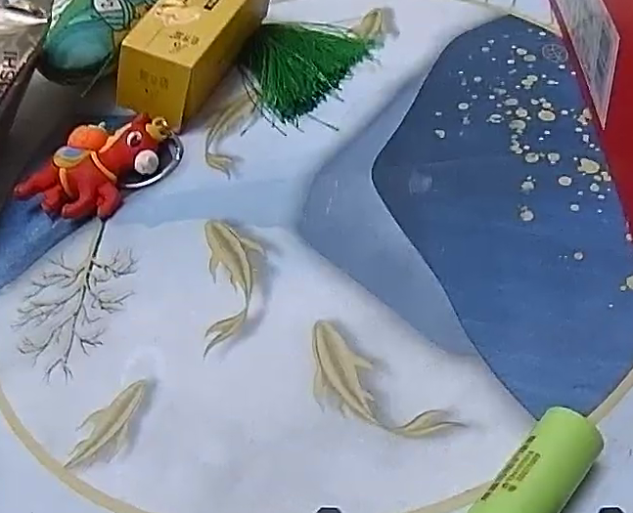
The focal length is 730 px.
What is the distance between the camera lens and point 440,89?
0.864ft

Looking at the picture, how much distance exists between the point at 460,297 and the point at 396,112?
8.5 cm

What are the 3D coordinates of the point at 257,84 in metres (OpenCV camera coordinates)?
(-0.024, -0.067, 0.281)

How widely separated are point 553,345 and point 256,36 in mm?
187

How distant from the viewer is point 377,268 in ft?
0.698

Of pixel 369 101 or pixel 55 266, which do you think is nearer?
pixel 55 266

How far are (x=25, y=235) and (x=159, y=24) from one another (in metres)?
0.089

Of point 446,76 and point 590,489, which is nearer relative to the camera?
point 590,489

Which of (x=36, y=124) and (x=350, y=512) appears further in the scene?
(x=36, y=124)

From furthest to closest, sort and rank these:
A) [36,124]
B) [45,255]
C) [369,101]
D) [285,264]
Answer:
[36,124] → [369,101] → [45,255] → [285,264]

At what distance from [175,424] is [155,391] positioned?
0.043ft

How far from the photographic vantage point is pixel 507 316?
0.194 metres

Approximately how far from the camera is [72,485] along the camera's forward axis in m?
0.184

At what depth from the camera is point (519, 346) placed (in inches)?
7.37

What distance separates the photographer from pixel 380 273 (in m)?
0.211

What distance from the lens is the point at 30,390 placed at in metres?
0.207

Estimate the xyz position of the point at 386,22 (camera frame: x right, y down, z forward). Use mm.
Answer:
(26, -99, 299)

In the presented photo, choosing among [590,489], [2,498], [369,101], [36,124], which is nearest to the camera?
[590,489]

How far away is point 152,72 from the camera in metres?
0.255

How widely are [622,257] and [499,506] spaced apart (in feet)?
0.306

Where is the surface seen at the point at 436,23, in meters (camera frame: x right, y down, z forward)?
(0.047, -0.098, 0.293)

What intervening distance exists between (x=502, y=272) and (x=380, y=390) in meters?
0.051

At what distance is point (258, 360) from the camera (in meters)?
0.199
